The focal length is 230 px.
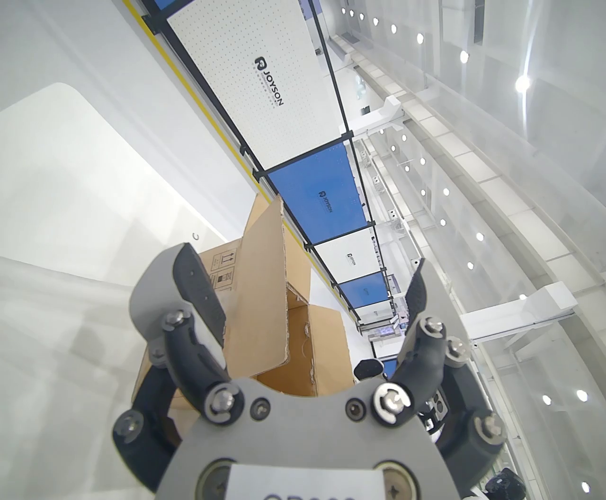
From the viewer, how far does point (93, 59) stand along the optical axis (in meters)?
1.050

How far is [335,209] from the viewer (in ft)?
10.707

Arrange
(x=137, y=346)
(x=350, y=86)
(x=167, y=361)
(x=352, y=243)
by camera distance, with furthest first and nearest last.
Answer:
(x=350, y=86), (x=352, y=243), (x=137, y=346), (x=167, y=361)

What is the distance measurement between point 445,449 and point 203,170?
202.0 centimetres

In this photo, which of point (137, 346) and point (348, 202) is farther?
point (348, 202)

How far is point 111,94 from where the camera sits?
1.114m

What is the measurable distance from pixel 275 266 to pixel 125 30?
2.128m

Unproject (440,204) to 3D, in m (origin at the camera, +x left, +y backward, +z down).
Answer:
(-4.064, -6.859, -1.408)

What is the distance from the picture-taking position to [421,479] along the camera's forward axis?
0.148ft

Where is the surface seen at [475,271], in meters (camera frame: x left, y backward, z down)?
(-4.824, -6.372, 0.606)

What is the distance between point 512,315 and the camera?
441.6cm

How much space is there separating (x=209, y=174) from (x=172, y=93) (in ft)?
2.115

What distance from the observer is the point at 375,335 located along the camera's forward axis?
6210 millimetres

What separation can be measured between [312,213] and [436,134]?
520.5cm

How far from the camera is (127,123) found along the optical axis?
1178mm

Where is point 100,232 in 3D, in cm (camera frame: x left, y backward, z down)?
(31.4, -32.7, -2.7)

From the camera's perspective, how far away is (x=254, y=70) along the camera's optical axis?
6.296 feet

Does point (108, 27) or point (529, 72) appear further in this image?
point (529, 72)

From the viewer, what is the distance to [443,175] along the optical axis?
20.568 ft

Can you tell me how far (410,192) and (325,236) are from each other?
5412 millimetres

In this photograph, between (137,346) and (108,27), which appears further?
(108,27)

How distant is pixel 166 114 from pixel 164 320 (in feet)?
6.457

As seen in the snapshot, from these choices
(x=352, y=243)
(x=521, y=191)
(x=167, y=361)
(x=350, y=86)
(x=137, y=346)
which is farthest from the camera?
(x=350, y=86)
